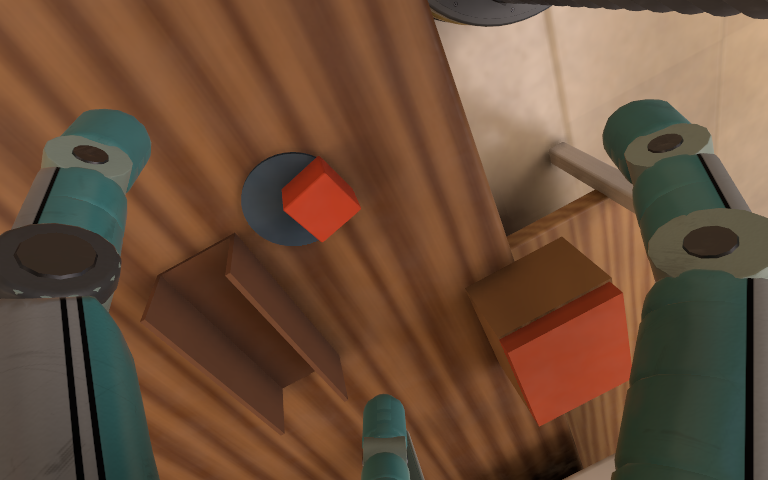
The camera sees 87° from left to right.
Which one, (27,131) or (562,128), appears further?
(562,128)

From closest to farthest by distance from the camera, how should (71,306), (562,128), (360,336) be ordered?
(71,306) < (360,336) < (562,128)

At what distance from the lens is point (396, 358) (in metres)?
0.559

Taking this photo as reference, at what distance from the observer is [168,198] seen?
0.372 metres

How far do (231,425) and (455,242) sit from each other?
1.270ft

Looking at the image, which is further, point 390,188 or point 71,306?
point 390,188

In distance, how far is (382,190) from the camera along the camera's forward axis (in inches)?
16.59

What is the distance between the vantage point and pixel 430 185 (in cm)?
43.2

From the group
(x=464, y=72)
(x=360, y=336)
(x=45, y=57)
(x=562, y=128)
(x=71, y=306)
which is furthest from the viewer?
(x=562, y=128)

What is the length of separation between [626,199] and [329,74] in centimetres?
96.9

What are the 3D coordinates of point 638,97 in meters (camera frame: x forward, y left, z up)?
(1.310, -0.821, 0.460)

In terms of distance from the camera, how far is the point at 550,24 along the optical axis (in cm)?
111.9

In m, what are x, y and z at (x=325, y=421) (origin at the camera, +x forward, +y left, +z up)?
(0.592, 0.085, -0.265)

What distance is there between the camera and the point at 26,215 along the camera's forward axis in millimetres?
71

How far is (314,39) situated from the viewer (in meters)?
0.334

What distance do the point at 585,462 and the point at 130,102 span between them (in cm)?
234.4

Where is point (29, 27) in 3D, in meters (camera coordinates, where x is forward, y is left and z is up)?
(0.287, 0.250, 0.150)

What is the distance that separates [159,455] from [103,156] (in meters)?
0.595

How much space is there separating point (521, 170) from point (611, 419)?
1.255 meters

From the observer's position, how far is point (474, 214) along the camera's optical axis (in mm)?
466

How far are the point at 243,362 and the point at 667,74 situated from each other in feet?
4.932

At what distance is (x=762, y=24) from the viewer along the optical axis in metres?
1.284

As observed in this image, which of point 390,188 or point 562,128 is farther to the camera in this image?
point 562,128
